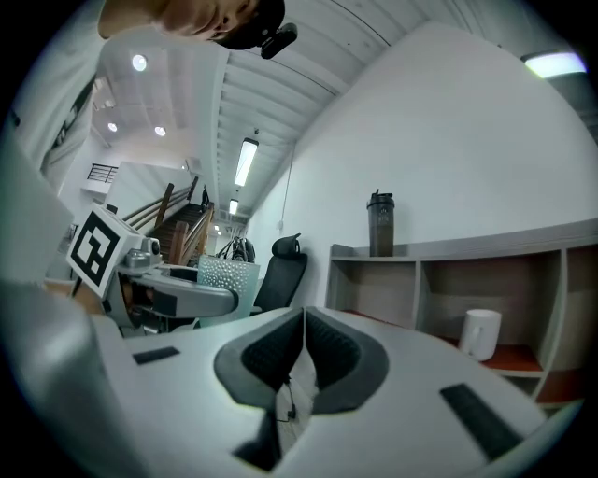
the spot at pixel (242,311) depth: 136 millimetres
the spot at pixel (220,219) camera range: 3815 millimetres
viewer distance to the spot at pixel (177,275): 141 millimetres
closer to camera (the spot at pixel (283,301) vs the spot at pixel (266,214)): the spot at pixel (283,301)
